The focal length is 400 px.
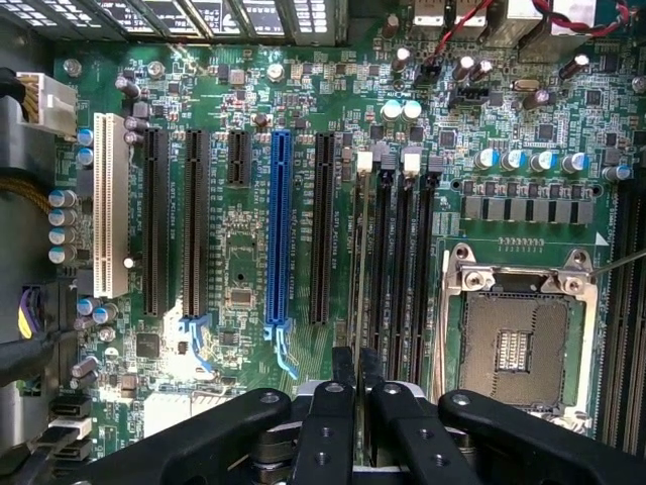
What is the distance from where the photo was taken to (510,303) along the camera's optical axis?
0.19 meters

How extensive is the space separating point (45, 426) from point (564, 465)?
22.8cm

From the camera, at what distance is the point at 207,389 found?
0.20 meters

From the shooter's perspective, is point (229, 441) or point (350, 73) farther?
point (350, 73)

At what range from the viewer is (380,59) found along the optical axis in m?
0.19

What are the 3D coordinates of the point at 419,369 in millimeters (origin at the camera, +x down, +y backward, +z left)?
(59, -193, -47)

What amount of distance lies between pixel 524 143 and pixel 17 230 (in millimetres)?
240

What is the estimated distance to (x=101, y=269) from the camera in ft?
0.60

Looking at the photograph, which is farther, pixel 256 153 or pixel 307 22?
pixel 256 153

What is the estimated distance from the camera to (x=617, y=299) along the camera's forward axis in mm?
184

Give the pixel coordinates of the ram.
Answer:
(359, 264)

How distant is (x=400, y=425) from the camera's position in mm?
90

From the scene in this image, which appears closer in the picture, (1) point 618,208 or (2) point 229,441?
(2) point 229,441

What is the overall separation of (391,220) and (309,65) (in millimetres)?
83

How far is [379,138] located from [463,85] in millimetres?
46

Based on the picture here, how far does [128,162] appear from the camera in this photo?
190mm

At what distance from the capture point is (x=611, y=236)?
0.615ft

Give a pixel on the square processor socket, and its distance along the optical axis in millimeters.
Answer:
(517, 348), 192 millimeters

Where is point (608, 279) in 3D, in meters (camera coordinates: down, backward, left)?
(0.015, -0.189, -0.138)
